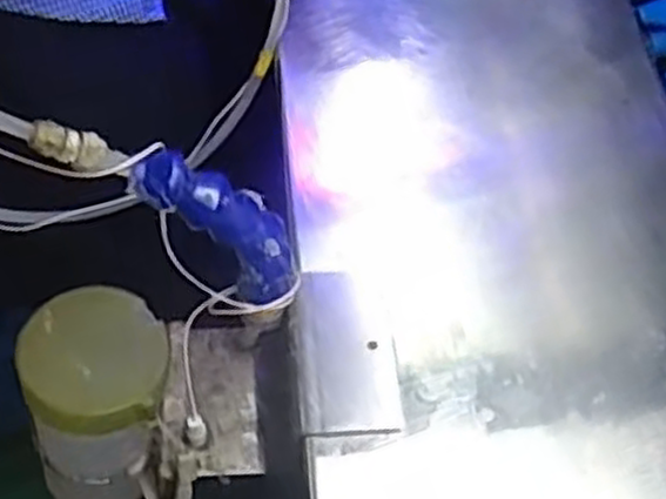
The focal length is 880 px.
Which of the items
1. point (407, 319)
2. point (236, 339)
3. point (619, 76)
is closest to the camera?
point (407, 319)

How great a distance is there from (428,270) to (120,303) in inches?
6.28

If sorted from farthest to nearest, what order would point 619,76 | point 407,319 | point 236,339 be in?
point 619,76
point 236,339
point 407,319

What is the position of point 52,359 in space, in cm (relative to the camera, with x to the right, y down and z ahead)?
(-13.6, 5.3, 42.7)

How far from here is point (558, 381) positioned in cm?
43.7

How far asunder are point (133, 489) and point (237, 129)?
21.9cm

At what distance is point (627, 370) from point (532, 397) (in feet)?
0.168

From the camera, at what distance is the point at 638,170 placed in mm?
502

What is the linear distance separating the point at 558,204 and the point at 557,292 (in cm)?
5.5

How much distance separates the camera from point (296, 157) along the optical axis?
0.482 meters

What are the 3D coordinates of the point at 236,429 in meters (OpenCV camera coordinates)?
(-0.051, 0.094, 0.466)

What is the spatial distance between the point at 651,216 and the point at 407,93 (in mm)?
153

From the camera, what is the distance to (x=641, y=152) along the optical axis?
50.9cm

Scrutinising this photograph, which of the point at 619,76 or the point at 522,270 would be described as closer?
the point at 522,270

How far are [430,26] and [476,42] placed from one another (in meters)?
0.031

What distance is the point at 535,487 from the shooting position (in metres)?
0.410

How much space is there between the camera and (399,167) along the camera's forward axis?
491 millimetres

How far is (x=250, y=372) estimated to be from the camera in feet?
1.589

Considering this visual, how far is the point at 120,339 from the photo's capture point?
1.438 ft

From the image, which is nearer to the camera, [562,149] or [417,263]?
[417,263]

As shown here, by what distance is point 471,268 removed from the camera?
46.7cm

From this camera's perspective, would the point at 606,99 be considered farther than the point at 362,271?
Yes

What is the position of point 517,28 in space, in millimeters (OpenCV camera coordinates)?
(117, -140, 560)
